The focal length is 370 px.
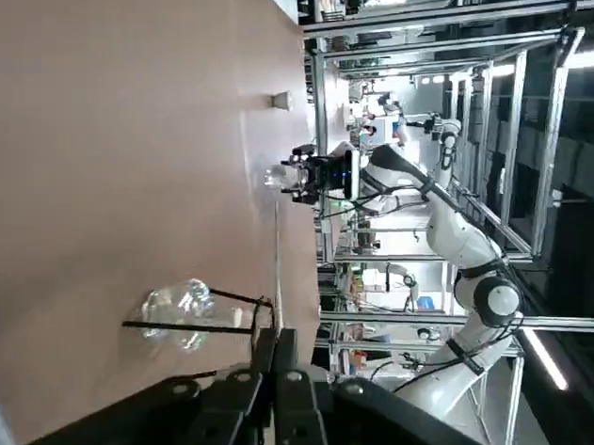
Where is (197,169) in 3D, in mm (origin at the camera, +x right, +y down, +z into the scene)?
(-139, -73, 512)

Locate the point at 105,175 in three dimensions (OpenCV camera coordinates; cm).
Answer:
(-17.4, -4.3, 33.2)

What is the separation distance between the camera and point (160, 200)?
1.377 feet

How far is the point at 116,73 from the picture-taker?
0.35 metres

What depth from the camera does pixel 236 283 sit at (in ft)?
2.14

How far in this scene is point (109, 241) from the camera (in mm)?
336

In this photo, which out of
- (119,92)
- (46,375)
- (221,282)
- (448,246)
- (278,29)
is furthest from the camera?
(278,29)

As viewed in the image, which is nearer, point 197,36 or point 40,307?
point 40,307

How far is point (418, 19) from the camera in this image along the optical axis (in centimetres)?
119.8

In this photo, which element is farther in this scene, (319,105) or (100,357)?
(319,105)

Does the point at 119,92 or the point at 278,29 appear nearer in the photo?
the point at 119,92

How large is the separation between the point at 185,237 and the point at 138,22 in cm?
24.9

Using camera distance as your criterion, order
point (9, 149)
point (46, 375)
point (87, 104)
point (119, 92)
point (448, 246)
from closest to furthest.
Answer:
point (9, 149), point (46, 375), point (87, 104), point (119, 92), point (448, 246)

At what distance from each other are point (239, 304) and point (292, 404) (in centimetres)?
58.8

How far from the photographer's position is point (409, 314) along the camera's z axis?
5.562ft

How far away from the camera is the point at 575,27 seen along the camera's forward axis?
1.11 metres

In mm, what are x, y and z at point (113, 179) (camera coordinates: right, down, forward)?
(-172, -41, 342)

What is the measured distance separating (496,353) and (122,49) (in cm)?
96.5

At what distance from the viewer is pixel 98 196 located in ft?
1.06

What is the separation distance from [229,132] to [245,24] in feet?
0.83

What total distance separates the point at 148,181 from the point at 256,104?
44.5cm

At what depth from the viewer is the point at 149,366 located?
1.280 feet

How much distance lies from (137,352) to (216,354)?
0.20 meters
